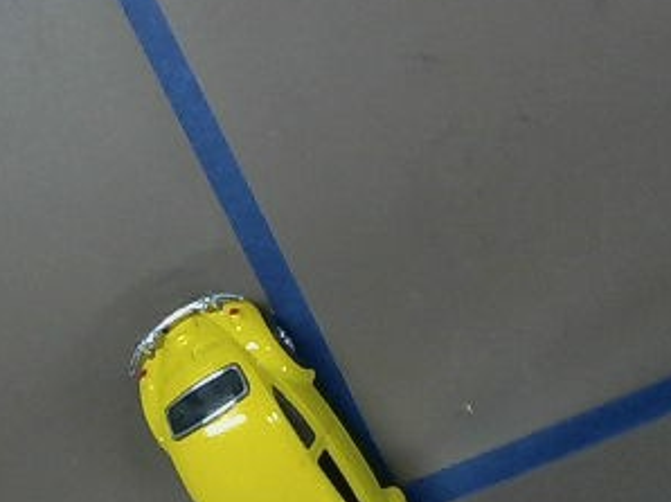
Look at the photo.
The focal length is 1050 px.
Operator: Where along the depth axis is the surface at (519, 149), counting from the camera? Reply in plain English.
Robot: Close to 11.6 inches.
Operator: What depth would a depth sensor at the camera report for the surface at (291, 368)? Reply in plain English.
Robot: About 11.5 inches from the camera.
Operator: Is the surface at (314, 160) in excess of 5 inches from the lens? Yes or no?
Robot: yes
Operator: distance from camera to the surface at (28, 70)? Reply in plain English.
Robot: Its depth is about 11.9 inches.
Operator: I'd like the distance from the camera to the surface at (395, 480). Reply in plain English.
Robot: The depth is 12.4 inches.
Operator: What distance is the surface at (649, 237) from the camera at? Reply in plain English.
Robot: Close to 11.6 inches.
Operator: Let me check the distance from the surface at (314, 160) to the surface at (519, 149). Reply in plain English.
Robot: About 2.2 inches, straight-line.
